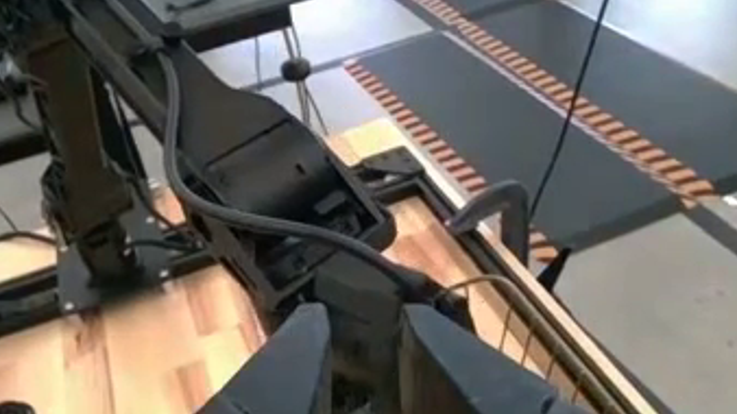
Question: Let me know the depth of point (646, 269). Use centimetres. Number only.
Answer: 189

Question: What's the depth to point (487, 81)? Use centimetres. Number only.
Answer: 274

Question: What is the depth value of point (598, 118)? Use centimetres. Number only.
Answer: 246

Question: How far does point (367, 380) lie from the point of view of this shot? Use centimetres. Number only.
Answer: 31

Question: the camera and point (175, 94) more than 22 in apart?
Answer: No.

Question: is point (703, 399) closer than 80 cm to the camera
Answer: No.

